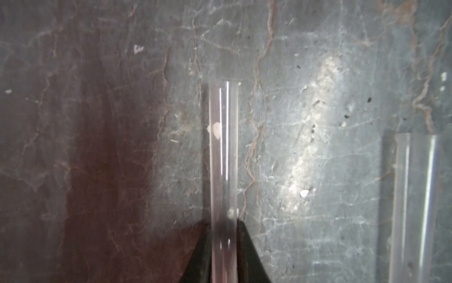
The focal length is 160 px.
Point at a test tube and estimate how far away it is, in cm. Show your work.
Location: (223, 90)
Opposite edges: (210, 182), (236, 182)
Span in the image = 236 - 210 = 26 px
Real span ≈ 1.6 cm
Depth = focal length · real span / span in the image = 160 · 1.6 / 26 = 9.8 cm
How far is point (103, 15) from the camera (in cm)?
8.7
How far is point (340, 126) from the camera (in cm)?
9.1
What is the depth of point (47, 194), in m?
0.098
